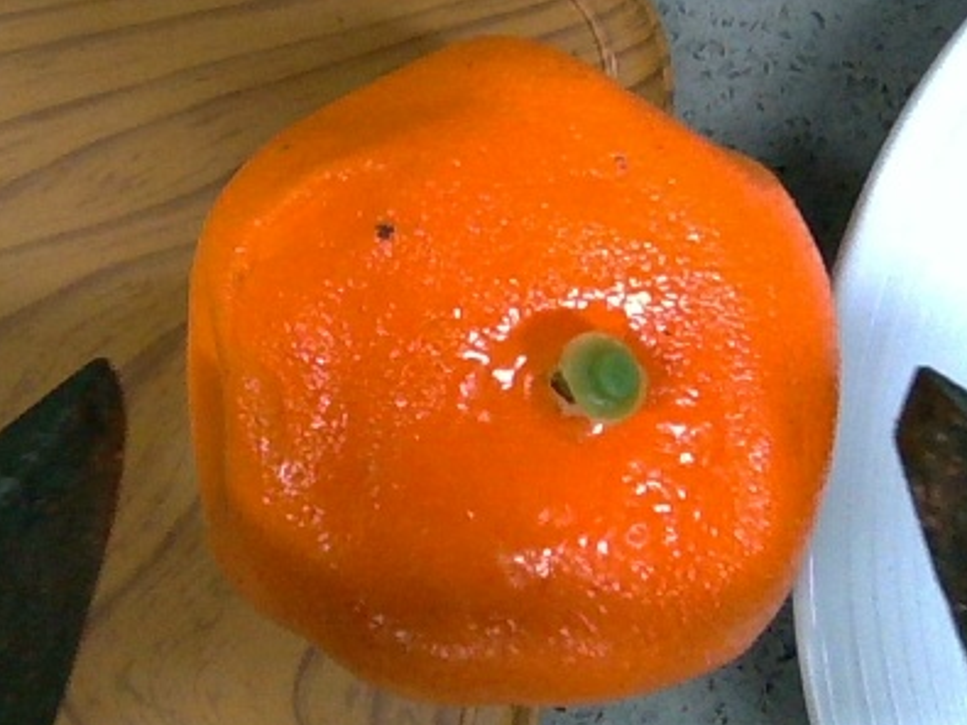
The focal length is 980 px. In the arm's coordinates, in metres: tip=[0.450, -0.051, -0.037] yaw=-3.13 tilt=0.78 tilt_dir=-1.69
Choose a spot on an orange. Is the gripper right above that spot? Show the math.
Orange: pixel (485, 525)
Spot straight below the gripper: (508, 400)
Error right in the image ≈ -0.005 m
Error up in the image ≈ -0.012 m
Image right, in the arm's axes = (cos(yaw), sin(yaw)) = (cos(-3.13), sin(-3.13)) = (-1.000, -0.012)
Image up, in the arm's axes = (-sin(yaw), cos(yaw)) = (0.012, -1.000)
Move = error right × image right + error up × image up = -0.005 × (-1.000, -0.012) + (-0.012) × (0.012, -1.000) = (0.005, 0.012) m
Target = tip + move = (0.450, -0.051) + (0.005, 0.012) = (0.455, -0.039) m
Length of the move = √(0.005² + 0.012²) = 0.013 m
Lined up (within 0.02 m)? 0.013 < 0.02, so yes
